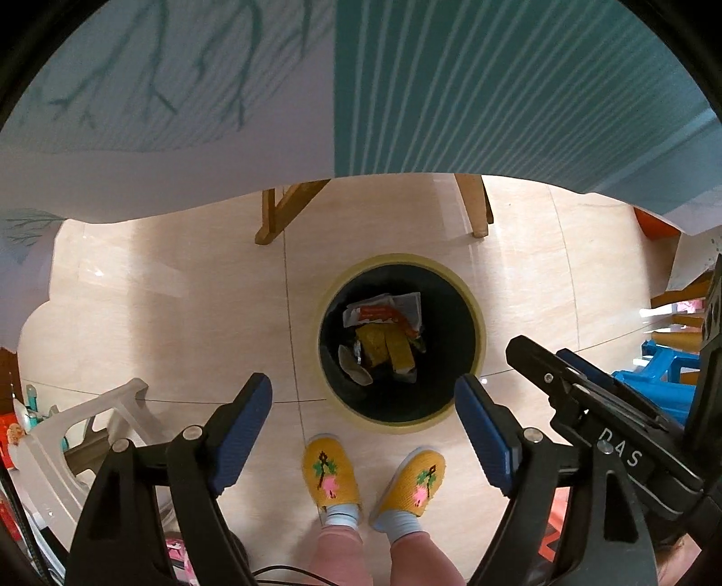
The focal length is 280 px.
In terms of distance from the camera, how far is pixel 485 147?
0.07 m

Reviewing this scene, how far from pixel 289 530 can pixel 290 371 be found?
0.45 m

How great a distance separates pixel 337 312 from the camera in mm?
446

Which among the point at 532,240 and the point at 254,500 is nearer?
the point at 254,500

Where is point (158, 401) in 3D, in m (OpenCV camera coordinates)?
(-0.517, 0.247, 0.543)

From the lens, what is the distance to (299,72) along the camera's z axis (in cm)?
3.9

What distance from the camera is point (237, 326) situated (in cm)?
57.4

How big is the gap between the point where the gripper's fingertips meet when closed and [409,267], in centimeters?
27.3

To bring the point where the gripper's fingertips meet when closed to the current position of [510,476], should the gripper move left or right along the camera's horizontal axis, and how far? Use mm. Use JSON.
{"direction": "right", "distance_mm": 44}

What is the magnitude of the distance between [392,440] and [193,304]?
1.824 feet

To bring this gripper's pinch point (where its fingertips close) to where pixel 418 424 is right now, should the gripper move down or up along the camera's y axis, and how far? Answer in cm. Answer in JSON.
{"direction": "down", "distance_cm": 12.0}

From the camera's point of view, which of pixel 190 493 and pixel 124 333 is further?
pixel 124 333

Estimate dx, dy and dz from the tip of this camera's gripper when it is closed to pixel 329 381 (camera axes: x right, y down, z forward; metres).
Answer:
(-0.040, 0.065, 0.223)

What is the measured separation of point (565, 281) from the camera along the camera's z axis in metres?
0.62

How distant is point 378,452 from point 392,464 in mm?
47

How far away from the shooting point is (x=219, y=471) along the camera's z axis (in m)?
0.06

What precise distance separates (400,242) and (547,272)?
41.7cm

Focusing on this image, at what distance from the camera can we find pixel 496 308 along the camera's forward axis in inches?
23.73

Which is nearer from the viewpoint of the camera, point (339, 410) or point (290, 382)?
point (339, 410)

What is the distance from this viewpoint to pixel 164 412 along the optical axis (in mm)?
541

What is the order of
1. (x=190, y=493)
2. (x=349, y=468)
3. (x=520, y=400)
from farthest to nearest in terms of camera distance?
(x=520, y=400), (x=349, y=468), (x=190, y=493)

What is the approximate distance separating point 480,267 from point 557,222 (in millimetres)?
336

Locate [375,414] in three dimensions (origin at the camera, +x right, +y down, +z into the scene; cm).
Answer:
(2.1, 15.5, 37.2)

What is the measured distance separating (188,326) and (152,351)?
13.8 centimetres

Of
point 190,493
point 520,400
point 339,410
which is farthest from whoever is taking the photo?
point 520,400

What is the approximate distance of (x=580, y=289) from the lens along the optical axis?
24.61 inches

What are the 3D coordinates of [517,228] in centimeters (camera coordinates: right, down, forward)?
(41.5, -20.2, 62.8)
